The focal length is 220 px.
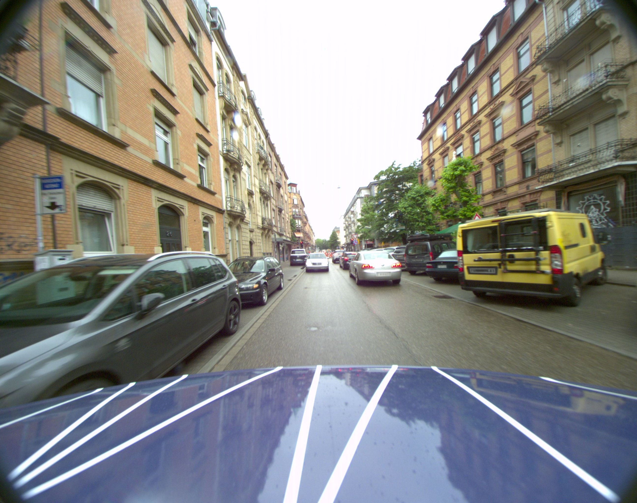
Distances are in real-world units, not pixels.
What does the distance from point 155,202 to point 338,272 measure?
11.7 metres

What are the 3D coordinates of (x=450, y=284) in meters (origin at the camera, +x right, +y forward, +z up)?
(5.54, 9.49, -1.29)

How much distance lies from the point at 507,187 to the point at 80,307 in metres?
22.8

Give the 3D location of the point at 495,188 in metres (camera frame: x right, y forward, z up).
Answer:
(14.11, 18.00, 5.30)

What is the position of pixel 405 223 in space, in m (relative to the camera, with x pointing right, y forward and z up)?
(11.03, 28.93, 3.95)

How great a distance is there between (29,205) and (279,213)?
2772 centimetres

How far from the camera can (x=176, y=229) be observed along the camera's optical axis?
952 centimetres

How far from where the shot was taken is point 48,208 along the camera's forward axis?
13.8 ft

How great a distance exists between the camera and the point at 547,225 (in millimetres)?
4503

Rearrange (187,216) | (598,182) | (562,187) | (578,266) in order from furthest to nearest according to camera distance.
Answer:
(562,187)
(598,182)
(187,216)
(578,266)

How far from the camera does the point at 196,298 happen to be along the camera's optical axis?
3.23m

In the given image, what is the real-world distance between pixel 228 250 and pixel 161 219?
4.65m

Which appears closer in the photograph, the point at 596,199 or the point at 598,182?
the point at 598,182

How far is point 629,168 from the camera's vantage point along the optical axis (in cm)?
964

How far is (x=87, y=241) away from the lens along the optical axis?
6202 millimetres

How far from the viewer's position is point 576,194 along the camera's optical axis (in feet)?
40.0

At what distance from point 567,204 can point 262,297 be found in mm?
17307

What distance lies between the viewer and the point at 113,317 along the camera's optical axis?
206 centimetres

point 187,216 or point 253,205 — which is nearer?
point 187,216

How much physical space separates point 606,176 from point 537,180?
459 cm

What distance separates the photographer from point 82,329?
6.04ft

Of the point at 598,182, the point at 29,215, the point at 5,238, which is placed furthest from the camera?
the point at 598,182

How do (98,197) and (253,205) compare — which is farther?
(253,205)
